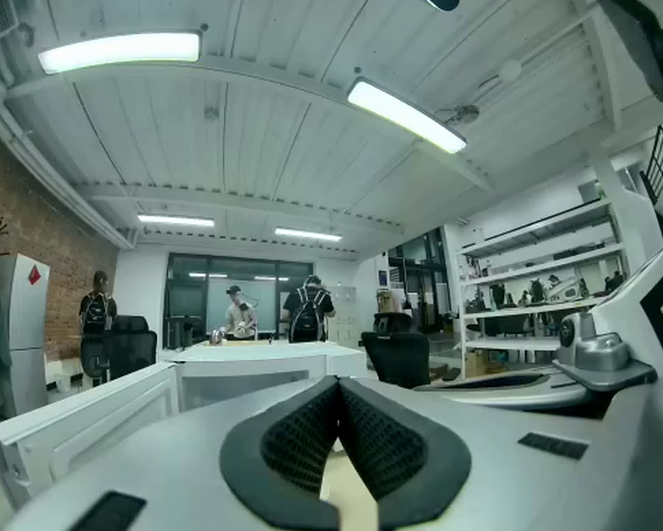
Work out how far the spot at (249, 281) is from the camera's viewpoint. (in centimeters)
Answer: 450.7
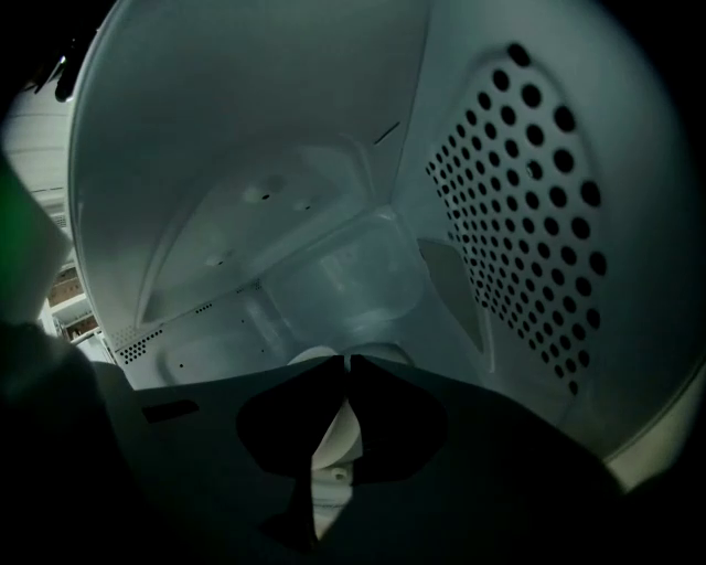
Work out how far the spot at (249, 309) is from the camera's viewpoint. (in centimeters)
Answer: 27.8
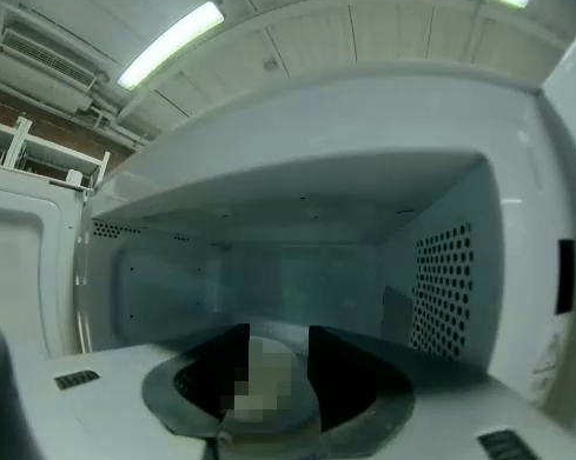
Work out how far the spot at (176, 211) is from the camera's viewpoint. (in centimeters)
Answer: 12.2
